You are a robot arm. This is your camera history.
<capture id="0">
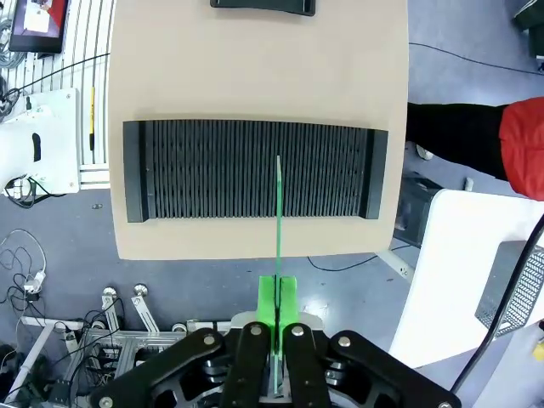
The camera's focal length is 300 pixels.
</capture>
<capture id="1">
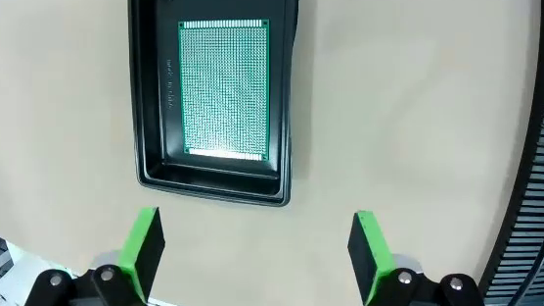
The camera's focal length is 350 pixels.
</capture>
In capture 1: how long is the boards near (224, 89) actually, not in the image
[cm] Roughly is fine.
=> 12
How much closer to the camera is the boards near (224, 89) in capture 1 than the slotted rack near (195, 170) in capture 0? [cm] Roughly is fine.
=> 23
